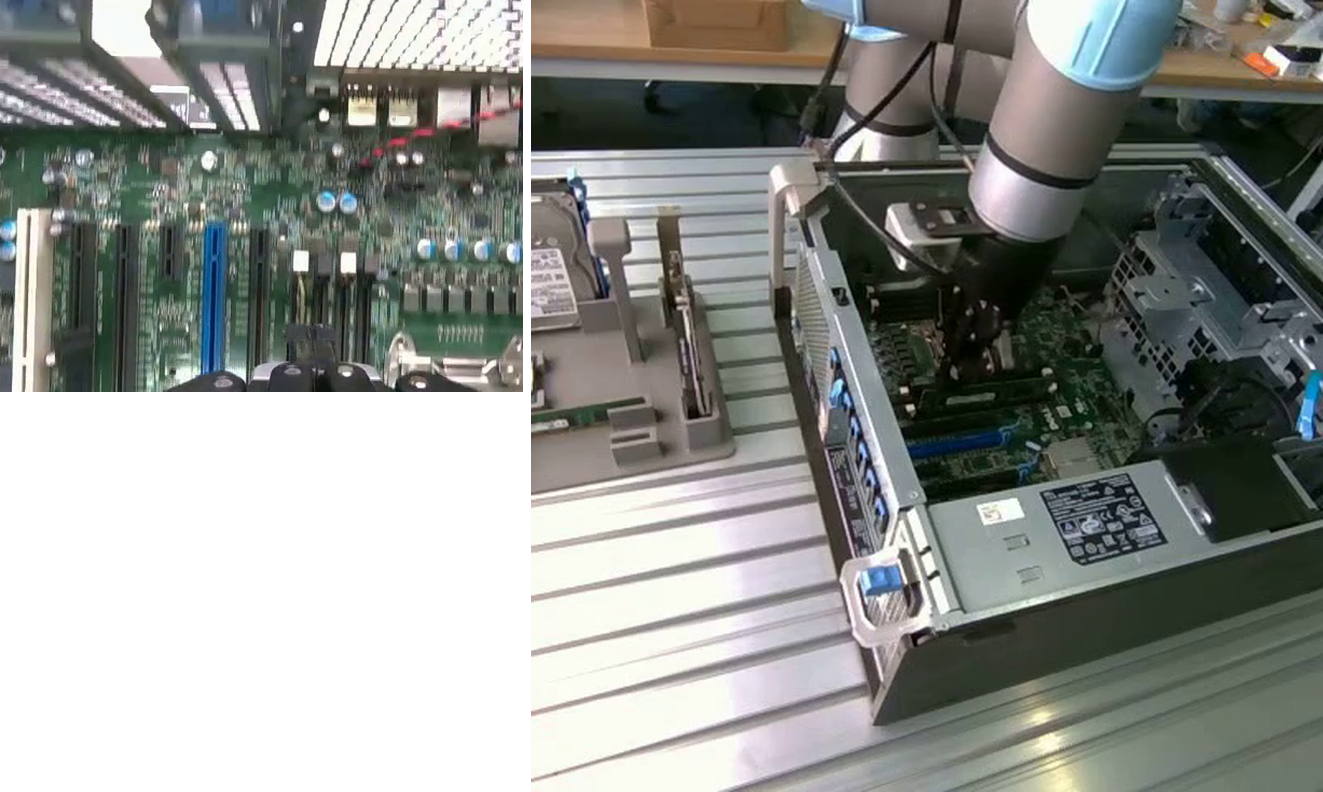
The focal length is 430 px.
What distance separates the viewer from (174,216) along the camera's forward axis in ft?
0.663

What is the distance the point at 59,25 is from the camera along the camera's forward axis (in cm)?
9.6

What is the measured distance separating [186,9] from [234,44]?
12mm

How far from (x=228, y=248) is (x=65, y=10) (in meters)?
0.127

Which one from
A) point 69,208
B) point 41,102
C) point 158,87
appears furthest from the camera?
point 69,208

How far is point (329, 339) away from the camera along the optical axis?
14.1 centimetres

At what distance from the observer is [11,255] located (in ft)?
0.646

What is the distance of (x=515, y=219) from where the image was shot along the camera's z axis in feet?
0.636

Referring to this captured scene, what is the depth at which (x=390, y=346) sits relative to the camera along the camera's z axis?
0.632 feet

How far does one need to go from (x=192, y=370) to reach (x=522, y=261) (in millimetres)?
165

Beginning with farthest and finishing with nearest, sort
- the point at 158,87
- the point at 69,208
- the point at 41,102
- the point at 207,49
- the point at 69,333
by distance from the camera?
the point at 69,208
the point at 69,333
the point at 41,102
the point at 158,87
the point at 207,49

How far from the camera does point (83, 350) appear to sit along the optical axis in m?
0.182

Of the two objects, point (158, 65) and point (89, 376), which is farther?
point (89, 376)

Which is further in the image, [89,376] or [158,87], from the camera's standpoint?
[89,376]

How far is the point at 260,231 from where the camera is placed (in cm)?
19.2

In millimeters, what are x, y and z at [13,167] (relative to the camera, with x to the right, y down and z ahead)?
(-117, -13, 206)

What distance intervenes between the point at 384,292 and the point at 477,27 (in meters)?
0.120

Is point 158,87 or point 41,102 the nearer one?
point 158,87

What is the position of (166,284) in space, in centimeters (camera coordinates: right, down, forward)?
(-4.4, 4.2, 20.2)

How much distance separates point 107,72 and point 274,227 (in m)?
0.106

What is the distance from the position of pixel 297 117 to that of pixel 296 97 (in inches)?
0.56

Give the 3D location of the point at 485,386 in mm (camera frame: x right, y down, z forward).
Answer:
(104, 89, 187)

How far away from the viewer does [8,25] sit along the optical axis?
9.6 centimetres
